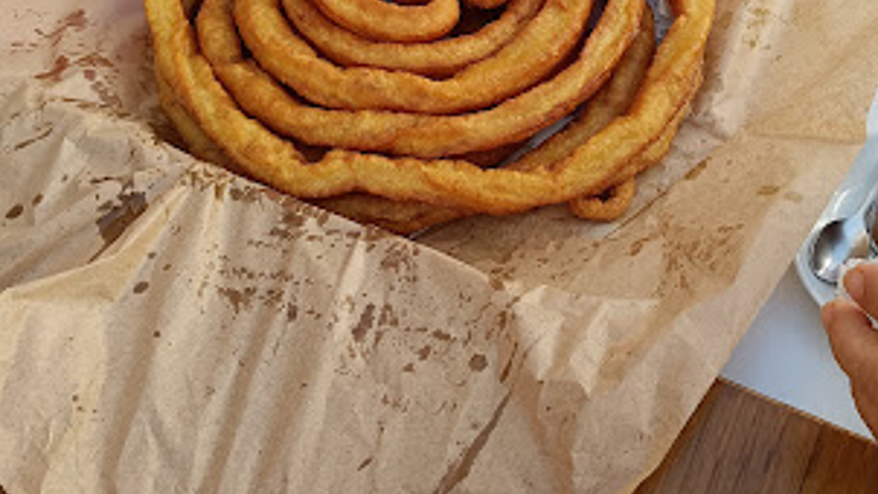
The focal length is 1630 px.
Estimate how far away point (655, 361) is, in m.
0.76
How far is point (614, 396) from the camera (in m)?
0.75
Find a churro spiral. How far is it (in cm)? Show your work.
Position in the image: (431, 18)
Opposite edges: (152, 18), (710, 18)
Apparent span = 710 − 152 = 558 px
True span ≈ 31.2 cm
Depth = focal length × true span / apparent span = 1630 × 31.2 / 558 = 91.1 cm
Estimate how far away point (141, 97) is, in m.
0.93
